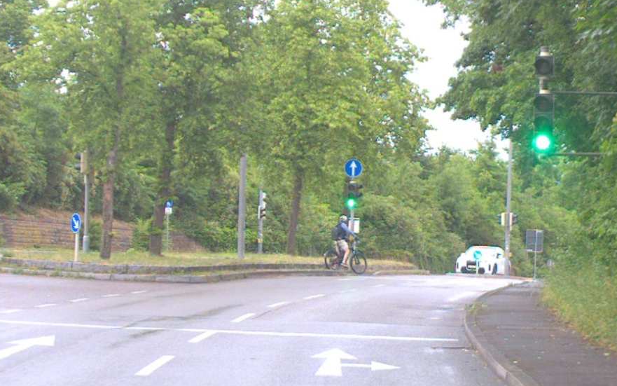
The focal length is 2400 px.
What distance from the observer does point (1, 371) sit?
20.8 meters

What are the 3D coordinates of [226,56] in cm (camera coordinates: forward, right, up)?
(6205, -211, 351)

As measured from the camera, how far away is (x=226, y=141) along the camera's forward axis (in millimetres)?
60884

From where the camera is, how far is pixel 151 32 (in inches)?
2138

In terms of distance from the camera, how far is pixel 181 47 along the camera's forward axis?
184 ft

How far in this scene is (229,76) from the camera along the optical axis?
60767 millimetres

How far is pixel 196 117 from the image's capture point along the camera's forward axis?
2440 inches

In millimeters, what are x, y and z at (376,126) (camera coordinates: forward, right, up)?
(79778, 2262, 2206)

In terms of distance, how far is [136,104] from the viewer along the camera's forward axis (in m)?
55.7

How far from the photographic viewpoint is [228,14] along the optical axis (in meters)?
55.9

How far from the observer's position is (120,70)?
54.8 metres

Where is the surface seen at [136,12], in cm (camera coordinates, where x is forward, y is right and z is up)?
(5433, -389, 404)
